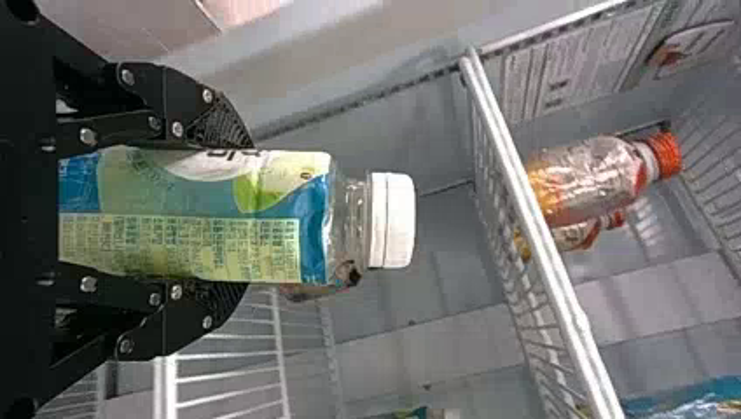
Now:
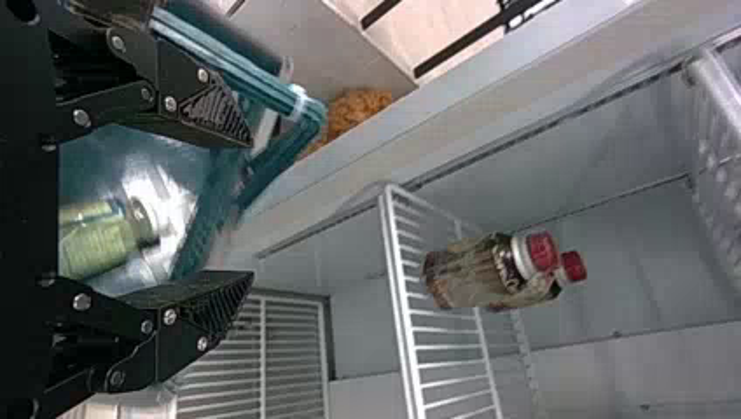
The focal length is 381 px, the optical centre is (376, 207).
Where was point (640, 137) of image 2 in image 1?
[433, 135]
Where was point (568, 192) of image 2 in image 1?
hidden
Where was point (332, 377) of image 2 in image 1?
[113, 394]
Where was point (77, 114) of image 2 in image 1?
on the gripper
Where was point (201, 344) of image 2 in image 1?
on the gripper
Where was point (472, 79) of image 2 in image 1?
[265, 34]
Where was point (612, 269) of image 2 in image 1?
[412, 263]
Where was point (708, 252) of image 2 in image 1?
[483, 248]
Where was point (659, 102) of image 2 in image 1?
[445, 101]
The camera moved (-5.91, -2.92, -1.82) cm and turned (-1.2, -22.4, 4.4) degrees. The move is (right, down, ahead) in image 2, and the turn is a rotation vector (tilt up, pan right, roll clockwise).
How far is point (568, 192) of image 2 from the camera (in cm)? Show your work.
In image 1: hidden, so can't triangulate
Depth ≈ 52.3 cm
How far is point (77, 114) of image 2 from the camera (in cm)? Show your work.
In image 1: it moves with the camera, so can't triangulate
Depth ≈ 9.8 cm
